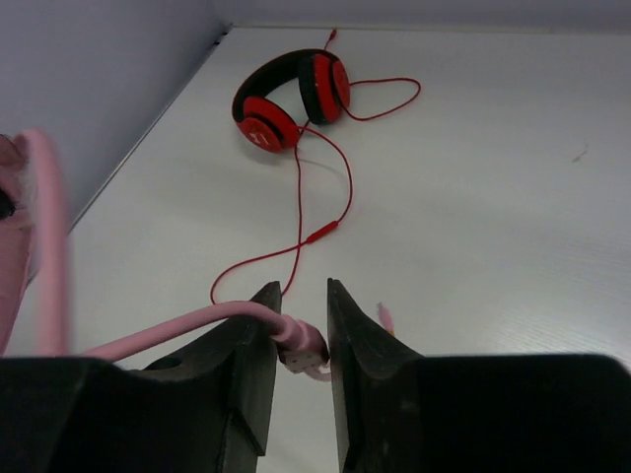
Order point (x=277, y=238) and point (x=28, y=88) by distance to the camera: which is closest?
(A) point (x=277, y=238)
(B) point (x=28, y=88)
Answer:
A
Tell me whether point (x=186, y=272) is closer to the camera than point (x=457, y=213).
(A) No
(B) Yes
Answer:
A
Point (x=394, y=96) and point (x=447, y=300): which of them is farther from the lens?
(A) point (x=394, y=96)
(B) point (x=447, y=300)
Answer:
A
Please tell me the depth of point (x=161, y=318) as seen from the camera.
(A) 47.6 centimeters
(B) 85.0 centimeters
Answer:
A
